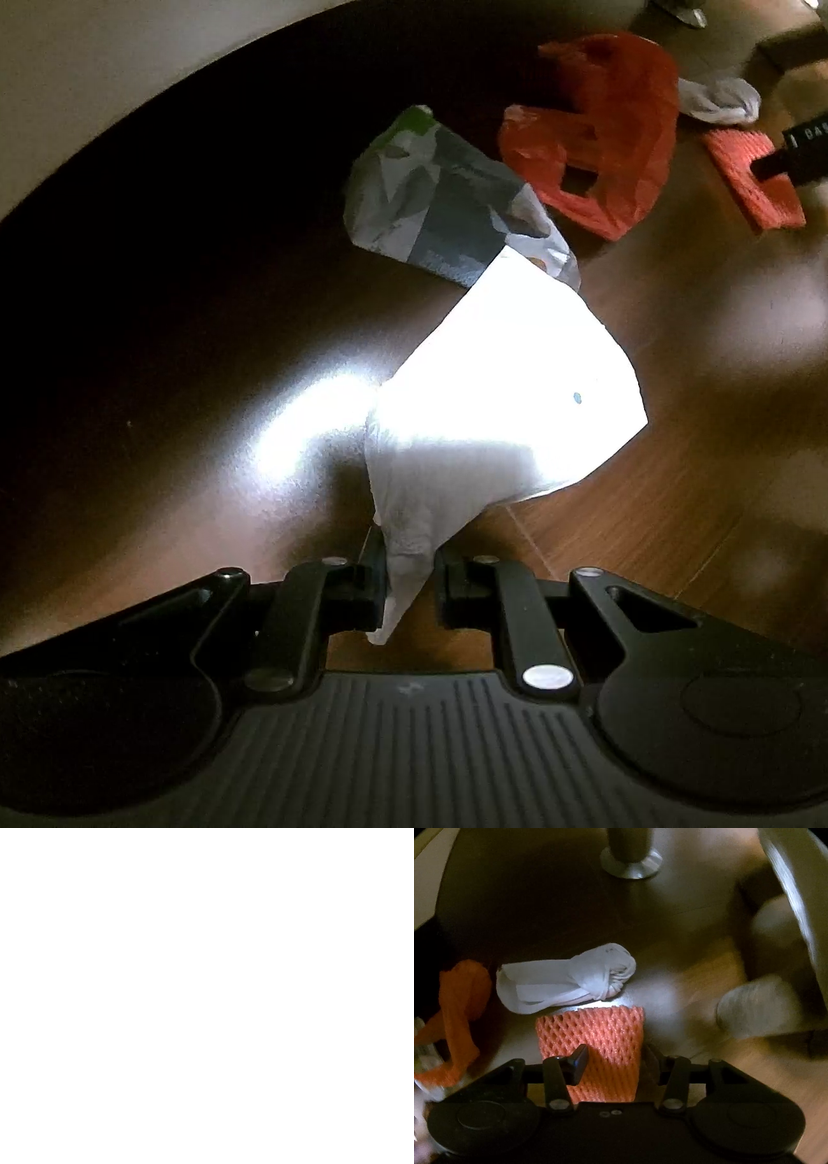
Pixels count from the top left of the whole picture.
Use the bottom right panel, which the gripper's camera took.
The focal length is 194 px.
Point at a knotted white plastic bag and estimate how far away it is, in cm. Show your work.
Location: (567, 980)
Edge pixels: (563, 959), (572, 1004)
Span in the image = sqrt((572 - 563)**2 + (1004 - 959)**2) = 46 px
Real span ~ 3.9 cm
Depth = focal length * real span / span in the image = 194 * 3.9 / 46 = 16.4 cm
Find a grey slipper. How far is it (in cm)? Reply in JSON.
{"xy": [758, 1009], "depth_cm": 11.6}
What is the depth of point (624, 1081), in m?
0.148
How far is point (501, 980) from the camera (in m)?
0.159
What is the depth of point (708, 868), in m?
0.172
